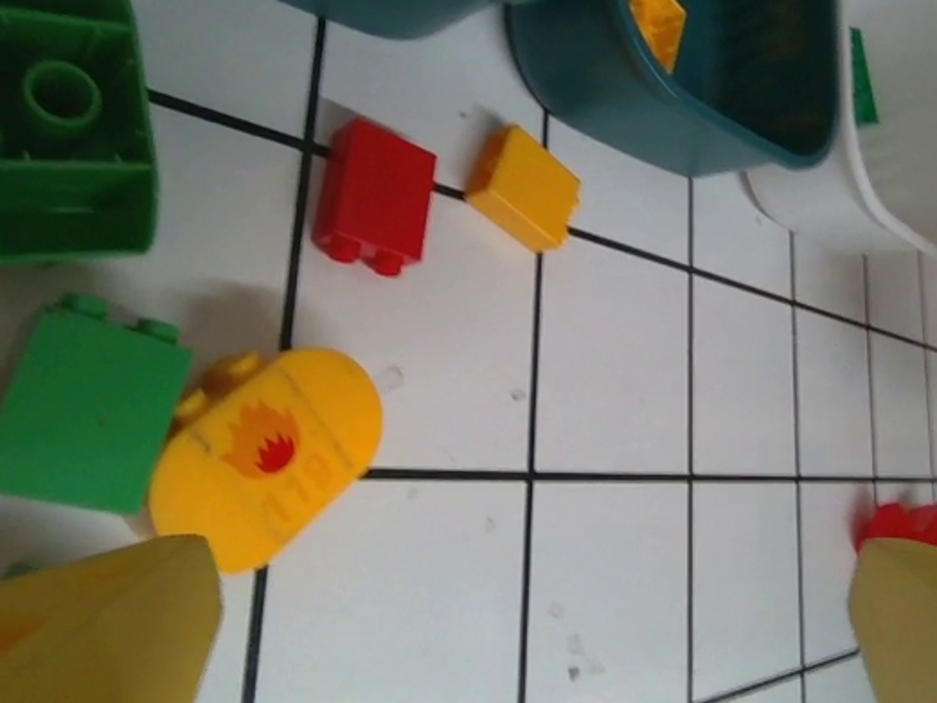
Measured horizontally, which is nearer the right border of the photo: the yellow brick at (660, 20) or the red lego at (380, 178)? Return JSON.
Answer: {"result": "the yellow brick"}
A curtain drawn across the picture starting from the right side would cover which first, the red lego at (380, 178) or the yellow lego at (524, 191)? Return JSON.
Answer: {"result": "the yellow lego"}
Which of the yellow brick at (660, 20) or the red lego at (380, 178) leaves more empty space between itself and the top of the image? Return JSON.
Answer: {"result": "the red lego"}
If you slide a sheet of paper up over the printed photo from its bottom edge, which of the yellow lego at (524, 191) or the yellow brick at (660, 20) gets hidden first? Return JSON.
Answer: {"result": "the yellow lego"}
